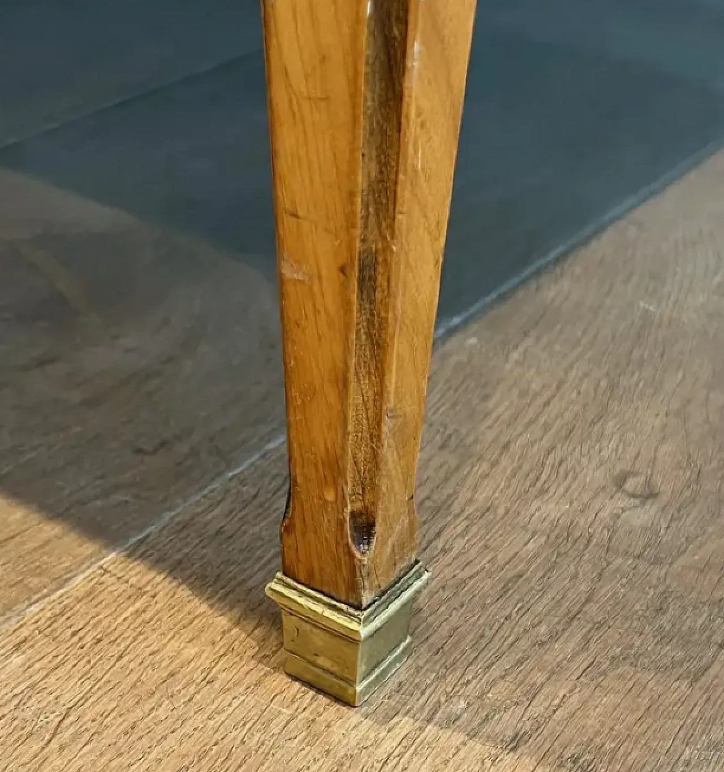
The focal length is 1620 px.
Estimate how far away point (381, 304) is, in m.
0.459
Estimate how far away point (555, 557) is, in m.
0.600
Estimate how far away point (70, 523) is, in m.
0.610
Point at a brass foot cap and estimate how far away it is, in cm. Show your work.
Pixel: (345, 636)
Opposite edges: (284, 642), (409, 628)
Size in the image = √((409 − 284)² + (642 − 628)²) = 126 px
Real size ≈ 4.1 cm
Depth = focal length × real size ÷ size in the image = 1620 × 4.1 ÷ 126 = 52.7 cm
